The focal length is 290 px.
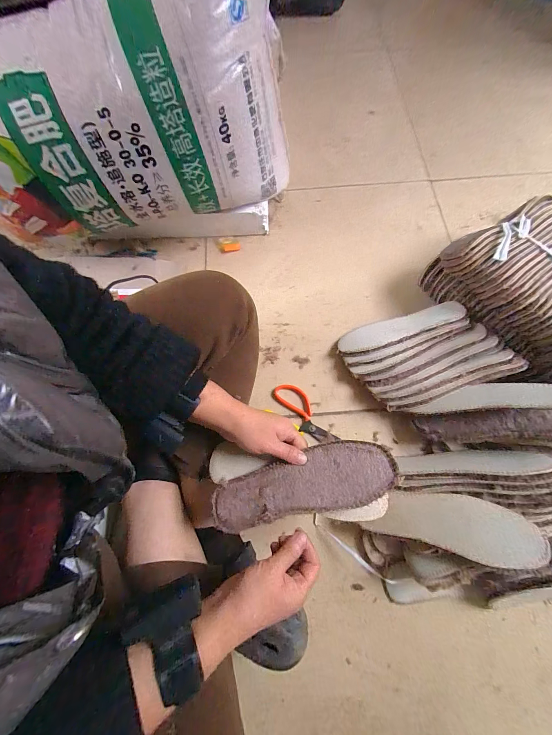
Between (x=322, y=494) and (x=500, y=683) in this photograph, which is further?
(x=500, y=683)

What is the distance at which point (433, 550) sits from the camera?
0.422m

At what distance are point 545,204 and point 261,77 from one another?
0.567 m

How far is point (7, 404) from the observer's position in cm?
12.1

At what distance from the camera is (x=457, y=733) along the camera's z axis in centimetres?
42.4

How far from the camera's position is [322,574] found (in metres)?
0.489

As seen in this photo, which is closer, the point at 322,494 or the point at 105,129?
the point at 322,494

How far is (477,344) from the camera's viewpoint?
0.533m

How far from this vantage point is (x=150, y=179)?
0.509 metres

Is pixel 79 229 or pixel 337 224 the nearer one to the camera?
pixel 79 229

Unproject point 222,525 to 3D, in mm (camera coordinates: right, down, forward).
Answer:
(-67, 199, 360)

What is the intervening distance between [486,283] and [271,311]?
1.365 feet

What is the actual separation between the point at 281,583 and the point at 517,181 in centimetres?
109.3

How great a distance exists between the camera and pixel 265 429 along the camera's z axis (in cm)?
37.0

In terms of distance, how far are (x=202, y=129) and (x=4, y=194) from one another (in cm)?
34.7

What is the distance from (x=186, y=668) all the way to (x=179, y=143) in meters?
0.687

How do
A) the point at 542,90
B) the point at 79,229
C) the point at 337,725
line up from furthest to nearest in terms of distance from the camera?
the point at 542,90 > the point at 79,229 > the point at 337,725

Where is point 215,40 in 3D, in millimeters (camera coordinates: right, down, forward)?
(-92, -494, 434)

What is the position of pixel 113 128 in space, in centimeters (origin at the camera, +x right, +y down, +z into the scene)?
(-25.0, -36.8, 44.1)

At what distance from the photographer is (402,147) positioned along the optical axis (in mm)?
839

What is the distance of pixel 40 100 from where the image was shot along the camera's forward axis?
0.415m

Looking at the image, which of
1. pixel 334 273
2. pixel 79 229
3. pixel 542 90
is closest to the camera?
pixel 79 229

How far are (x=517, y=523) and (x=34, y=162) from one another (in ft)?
2.932
